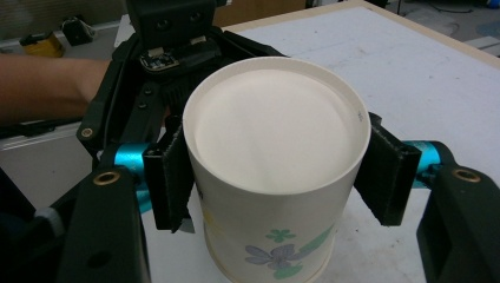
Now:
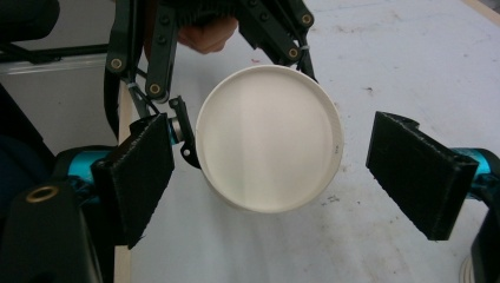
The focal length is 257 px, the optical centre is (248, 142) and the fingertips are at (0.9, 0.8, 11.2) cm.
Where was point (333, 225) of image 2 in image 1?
[335, 258]
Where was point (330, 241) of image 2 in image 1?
[335, 275]
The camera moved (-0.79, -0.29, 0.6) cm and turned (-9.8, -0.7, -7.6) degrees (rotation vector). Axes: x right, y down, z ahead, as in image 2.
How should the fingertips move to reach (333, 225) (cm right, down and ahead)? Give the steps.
Match in image 1: (335, 258)
Lens distortion: small
Without the rotation = (335, 258) rotated by (9.8, 0.7, 7.6) degrees = (321, 219)
Parallax in x = 321 − 333 = -12 px
Pixels from centre = 321 − 248 = 73 px
Depth = (focal length × move right − pixels from centre × move ahead) ÷ parallax = (257 × (-0.79) − 73 × 0.6) ÷ (-12) = (-203.03 − 43.8) ÷ (-12) = -246.83 ÷ (-12) = 20.6 cm
Right of the camera = (x − centre x) × depth ÷ focal length = (333 − 248) × 20.6 ÷ 257 = 6.8 cm
Down from the camera = (y − centre y) × depth ÷ focal length = (225 − 142) × 20.6 ÷ 257 = 6.7 cm
Offset = (right, down, depth) − fingertips = (6.8, 6.7, 20.6) − (0.9, 0.8, 11.2) = (5.9, 5.9, 9.4) cm
If I closed now, would that point be between the fingertips? no
